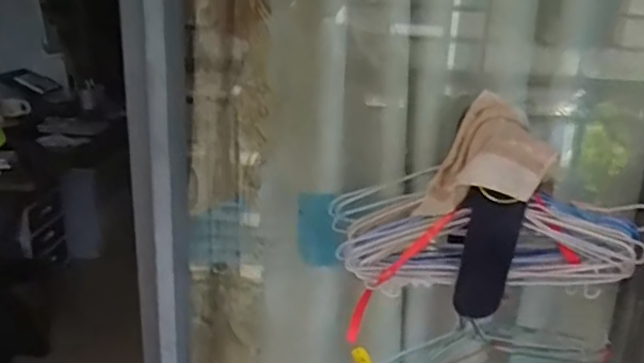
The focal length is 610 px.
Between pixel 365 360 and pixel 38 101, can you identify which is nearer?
pixel 365 360

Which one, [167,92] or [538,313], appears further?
[538,313]

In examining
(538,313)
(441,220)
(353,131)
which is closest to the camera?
(441,220)

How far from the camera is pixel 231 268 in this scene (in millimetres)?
1079

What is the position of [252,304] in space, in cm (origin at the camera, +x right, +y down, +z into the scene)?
(-12.8, 22.6, 112.1)

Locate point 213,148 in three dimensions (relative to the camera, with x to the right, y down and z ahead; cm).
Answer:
(-18.8, -5.7, 106.4)

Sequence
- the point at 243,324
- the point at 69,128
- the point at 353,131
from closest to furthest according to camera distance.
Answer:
the point at 243,324
the point at 353,131
the point at 69,128

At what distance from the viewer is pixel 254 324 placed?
1.142 metres

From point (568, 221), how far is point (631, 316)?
28.3 centimetres

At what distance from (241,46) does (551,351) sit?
74.8cm

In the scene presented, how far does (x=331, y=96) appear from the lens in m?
1.092

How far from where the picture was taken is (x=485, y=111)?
2.743ft

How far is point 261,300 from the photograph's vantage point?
1123 millimetres

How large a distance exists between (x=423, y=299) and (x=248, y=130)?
1.356 ft

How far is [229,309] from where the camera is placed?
111.9cm

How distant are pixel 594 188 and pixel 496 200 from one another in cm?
142.9

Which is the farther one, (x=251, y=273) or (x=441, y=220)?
(x=251, y=273)

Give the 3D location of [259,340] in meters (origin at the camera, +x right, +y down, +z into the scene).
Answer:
(-0.118, 0.298, 1.152)

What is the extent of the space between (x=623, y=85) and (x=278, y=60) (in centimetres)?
130.1

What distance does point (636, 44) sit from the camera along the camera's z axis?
69.18 inches

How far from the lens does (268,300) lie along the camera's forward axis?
112.7 cm

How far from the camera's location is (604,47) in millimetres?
1727

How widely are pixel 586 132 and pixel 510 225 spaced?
4.215 feet
